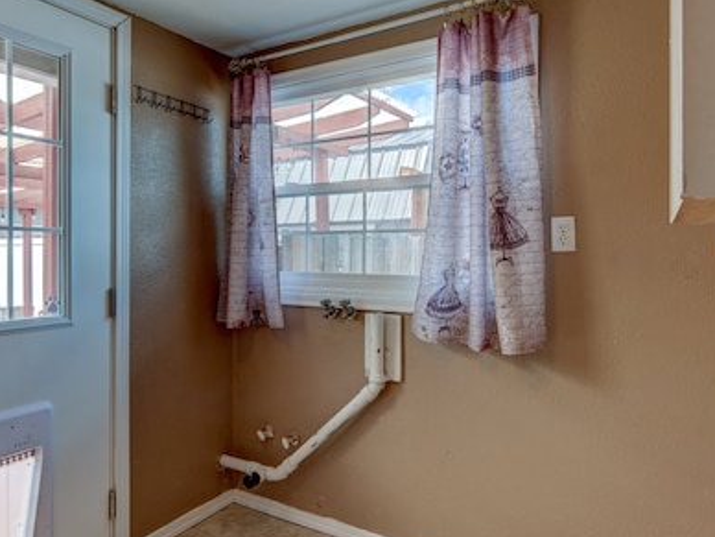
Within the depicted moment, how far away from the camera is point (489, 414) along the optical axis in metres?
2.00

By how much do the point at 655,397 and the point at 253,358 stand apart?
5.19ft

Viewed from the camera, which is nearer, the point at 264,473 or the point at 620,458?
the point at 620,458

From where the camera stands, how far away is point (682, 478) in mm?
1752

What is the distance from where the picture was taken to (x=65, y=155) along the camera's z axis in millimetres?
1722

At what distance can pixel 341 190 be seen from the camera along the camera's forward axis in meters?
2.29

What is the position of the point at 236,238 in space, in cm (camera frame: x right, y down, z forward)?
(-55, -13, 228)

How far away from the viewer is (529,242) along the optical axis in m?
1.79

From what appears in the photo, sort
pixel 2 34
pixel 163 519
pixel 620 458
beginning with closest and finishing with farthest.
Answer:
pixel 2 34 → pixel 620 458 → pixel 163 519

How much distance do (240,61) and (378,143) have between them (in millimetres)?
789

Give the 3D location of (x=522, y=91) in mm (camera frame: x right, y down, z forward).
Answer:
(528, -584, 1801)

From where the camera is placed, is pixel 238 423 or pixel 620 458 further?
pixel 238 423

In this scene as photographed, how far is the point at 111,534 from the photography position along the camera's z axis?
1.93 meters

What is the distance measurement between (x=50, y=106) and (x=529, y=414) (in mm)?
1990

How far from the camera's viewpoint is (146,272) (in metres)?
2.06

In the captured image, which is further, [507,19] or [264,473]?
[264,473]

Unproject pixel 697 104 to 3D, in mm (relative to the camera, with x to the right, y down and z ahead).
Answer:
(372, -184, 636)

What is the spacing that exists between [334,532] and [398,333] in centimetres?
92

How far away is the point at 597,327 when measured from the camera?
1.83 metres

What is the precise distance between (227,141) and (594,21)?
60.3 inches

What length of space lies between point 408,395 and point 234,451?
3.19 feet

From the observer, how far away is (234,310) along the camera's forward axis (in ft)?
7.48

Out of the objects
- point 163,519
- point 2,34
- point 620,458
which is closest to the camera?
point 2,34
